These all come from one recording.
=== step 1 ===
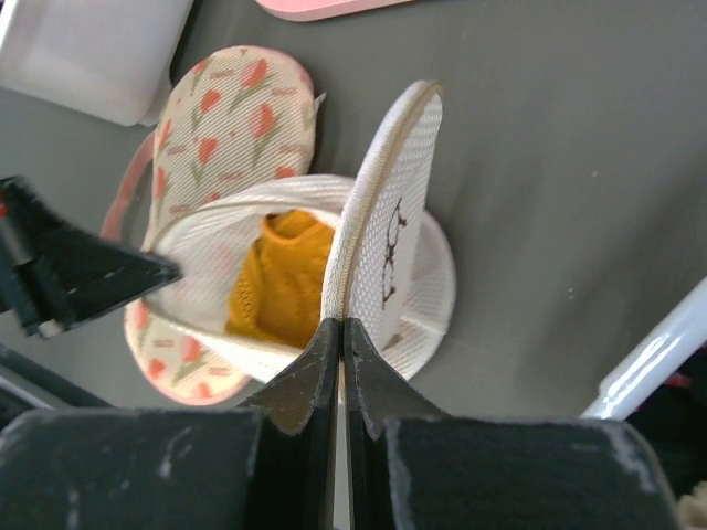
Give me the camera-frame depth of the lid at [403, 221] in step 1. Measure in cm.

16.9

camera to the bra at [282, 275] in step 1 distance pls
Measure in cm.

32.3

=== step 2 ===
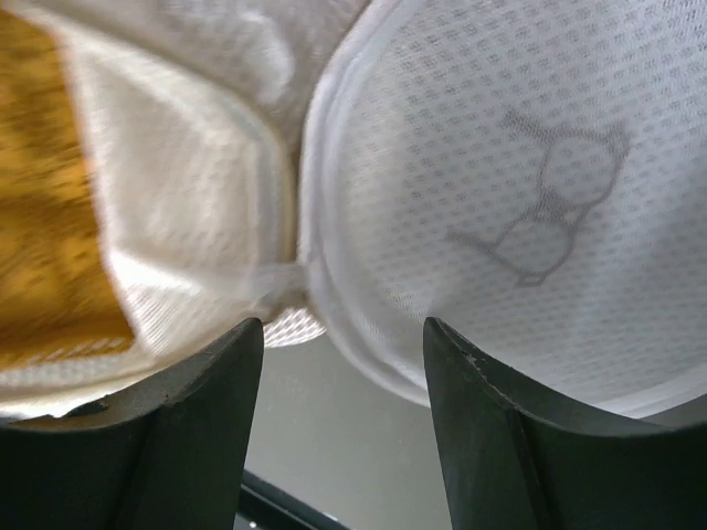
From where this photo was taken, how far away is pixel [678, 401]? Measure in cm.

14.7

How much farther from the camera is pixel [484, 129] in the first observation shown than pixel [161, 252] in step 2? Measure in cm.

19.1

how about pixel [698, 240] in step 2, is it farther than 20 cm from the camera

no

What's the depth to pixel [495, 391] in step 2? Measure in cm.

8.5

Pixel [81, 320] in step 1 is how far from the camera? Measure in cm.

29.0

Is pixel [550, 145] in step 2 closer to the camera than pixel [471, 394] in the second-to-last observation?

yes

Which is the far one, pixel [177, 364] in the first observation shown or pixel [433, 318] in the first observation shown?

pixel [177, 364] in the first observation shown

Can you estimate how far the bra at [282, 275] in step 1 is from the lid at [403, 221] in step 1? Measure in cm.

17.2

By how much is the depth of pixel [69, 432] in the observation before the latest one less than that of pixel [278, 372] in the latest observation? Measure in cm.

20.3

